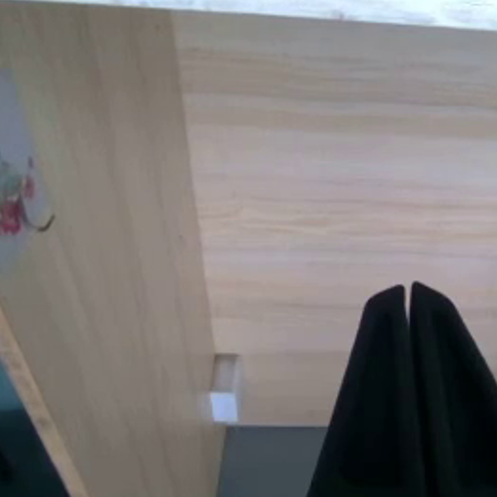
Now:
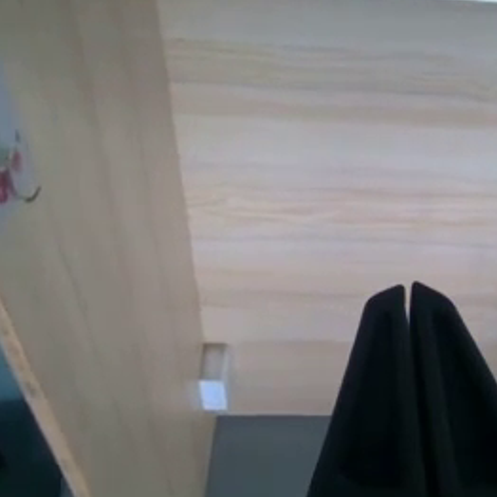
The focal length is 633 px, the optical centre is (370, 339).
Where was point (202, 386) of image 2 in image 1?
[212, 397]
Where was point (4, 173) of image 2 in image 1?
[17, 202]
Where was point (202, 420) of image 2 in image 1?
[211, 431]
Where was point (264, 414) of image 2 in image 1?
[274, 424]
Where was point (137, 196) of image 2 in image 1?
[151, 211]
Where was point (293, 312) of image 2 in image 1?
[305, 323]
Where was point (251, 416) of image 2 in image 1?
[262, 427]
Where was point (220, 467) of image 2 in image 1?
[230, 479]
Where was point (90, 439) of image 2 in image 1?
[101, 466]
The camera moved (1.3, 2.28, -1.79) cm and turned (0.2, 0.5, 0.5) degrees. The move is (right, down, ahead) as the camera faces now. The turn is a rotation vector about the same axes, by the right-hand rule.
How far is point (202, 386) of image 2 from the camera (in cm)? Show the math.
Same point in image 1: (212, 397)
Lens distortion: small
Without the rotation = (212, 397) rotated by (-0.2, -0.5, -0.5) degrees = (207, 401)
Disparity in y = 401 − 386 = 15 px
Pixels from centre = 401 − 339 = 62 px
Depth = (focal length × move down − pixels from centre × move ahead) ÷ disparity = (633 × 2.28 − 62 × (-1.79)) ÷ 15 = (1443.24 − (-110.98)) ÷ 15 = 1554.22 ÷ 15 = 103.6 cm
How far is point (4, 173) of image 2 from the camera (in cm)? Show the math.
Same point in image 1: (17, 202)
Lens distortion: too large to triangulate
Depth ≈ 35.7 cm
